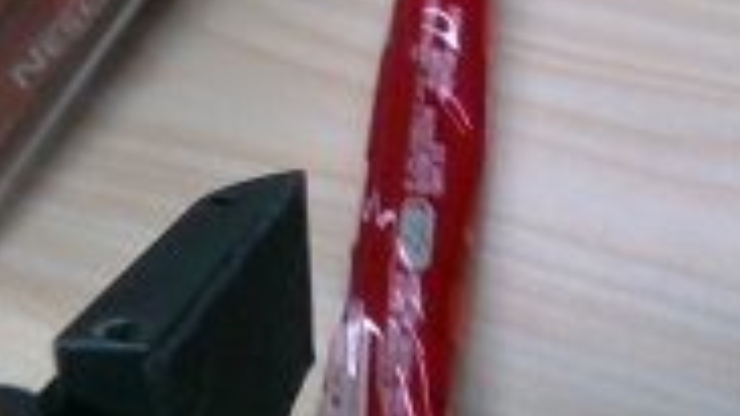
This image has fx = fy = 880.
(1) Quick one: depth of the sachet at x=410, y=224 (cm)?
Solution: 14.9 centimeters.
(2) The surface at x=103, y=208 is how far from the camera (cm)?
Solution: 18.3 centimeters.
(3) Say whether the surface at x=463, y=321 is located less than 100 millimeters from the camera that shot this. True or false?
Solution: False.
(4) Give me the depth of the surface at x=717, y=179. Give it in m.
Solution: 0.157 meters.
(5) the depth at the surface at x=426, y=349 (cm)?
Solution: 13.9 centimeters.
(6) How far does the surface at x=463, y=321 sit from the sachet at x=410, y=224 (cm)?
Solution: 2.0 centimeters.
